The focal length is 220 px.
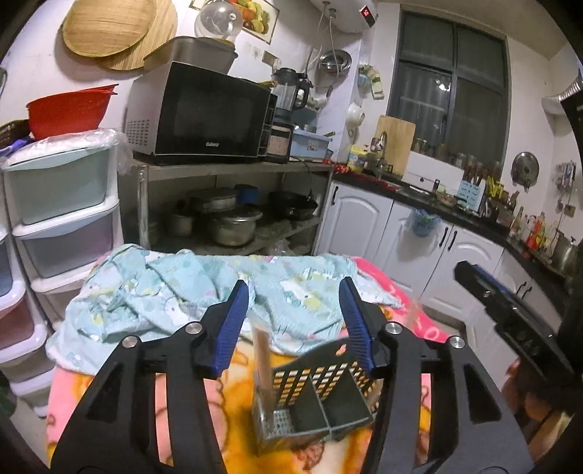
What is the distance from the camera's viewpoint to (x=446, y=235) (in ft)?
3.661

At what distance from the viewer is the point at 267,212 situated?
4.462 ft

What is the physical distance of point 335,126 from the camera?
1.581 metres

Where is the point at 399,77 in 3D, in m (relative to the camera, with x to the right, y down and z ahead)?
(1.024, -1.463, 1.553)

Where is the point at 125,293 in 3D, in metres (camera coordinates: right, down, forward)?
(-0.293, 0.107, 0.308)

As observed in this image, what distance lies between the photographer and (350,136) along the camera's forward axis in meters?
1.723

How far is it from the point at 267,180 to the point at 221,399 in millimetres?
1379

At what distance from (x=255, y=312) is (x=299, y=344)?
0.327 ft

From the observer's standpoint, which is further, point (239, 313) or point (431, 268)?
point (431, 268)

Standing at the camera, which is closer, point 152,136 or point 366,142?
point 152,136

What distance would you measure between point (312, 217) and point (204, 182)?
707 mm

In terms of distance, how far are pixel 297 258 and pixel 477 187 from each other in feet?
5.516

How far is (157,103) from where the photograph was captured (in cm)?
43.0

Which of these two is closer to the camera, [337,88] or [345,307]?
[345,307]

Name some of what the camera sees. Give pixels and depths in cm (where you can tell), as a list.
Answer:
- crumpled blue cloth (175, 291): 36.6 cm
- black perforated caddy (321, 393)

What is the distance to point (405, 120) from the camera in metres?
1.514

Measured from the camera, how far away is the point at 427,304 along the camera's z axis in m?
1.276

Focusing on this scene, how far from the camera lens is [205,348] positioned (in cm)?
7.0
